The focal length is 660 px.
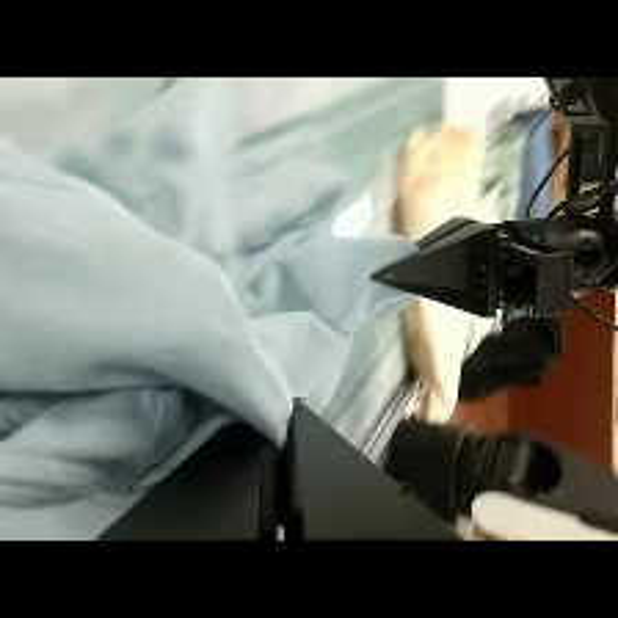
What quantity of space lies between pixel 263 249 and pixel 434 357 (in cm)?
37.9

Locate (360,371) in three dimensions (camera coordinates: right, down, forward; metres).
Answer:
(0.070, 0.050, 0.641)

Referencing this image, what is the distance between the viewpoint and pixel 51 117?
0.286 m

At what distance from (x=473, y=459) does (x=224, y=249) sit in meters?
0.363

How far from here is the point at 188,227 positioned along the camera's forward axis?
1.227ft

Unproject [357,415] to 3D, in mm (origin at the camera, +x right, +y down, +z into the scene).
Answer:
(67, 92, 638)

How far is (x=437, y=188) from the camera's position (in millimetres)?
714

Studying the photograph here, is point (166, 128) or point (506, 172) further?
point (506, 172)

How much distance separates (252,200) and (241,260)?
0.042 meters

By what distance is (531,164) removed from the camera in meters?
1.129

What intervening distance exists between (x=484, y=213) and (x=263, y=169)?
0.580 meters

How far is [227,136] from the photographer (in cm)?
40.3

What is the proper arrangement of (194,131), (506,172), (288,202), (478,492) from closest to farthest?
(194,131) < (288,202) < (478,492) < (506,172)

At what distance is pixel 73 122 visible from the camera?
29.7 centimetres

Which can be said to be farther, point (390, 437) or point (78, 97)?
point (390, 437)

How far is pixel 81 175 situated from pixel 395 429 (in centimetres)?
49.7

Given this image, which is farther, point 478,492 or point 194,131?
point 478,492

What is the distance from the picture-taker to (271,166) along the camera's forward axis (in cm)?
45.2

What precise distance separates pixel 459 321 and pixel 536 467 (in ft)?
0.766

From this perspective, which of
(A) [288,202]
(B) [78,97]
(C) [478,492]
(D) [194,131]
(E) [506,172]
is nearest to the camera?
(B) [78,97]

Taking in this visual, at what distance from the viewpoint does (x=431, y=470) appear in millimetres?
658

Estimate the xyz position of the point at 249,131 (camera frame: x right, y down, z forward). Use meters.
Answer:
(-0.025, -0.121, 0.425)

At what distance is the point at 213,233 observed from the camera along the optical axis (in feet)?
1.296
